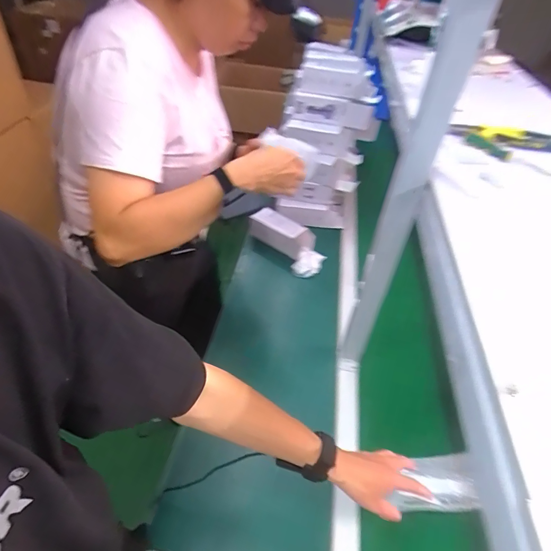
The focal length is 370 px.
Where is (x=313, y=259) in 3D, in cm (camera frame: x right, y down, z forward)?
(11.2, -4.6, 108.9)

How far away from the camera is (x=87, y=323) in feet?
0.96

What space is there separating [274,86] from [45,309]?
77.54 inches

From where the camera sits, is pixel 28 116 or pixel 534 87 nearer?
pixel 534 87

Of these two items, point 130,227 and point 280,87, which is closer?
point 130,227

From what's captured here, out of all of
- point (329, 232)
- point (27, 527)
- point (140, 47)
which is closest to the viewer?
point (27, 527)

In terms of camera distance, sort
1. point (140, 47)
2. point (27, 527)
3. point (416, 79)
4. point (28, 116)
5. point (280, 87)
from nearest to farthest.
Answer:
point (27, 527) < point (140, 47) < point (416, 79) < point (28, 116) < point (280, 87)

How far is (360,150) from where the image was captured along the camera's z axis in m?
1.30

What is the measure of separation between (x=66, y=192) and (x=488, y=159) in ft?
2.42

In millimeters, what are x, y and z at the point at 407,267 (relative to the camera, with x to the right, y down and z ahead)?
(272, -16, 759)

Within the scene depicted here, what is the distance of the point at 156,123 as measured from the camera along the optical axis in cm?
55.0

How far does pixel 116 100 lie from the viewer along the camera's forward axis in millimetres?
510

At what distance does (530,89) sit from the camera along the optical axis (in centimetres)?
106.1

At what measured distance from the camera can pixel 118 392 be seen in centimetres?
32.0

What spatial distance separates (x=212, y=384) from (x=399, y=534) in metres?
0.50

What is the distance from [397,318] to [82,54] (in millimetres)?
779

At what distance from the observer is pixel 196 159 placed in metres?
0.70

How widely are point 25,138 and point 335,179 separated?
4.276ft

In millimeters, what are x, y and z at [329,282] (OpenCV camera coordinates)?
(153, 20, 1039)

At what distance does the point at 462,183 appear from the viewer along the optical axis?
547 millimetres

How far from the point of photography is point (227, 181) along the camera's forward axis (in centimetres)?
56.6

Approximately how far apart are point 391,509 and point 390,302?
452 mm

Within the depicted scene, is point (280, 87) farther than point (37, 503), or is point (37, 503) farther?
point (280, 87)
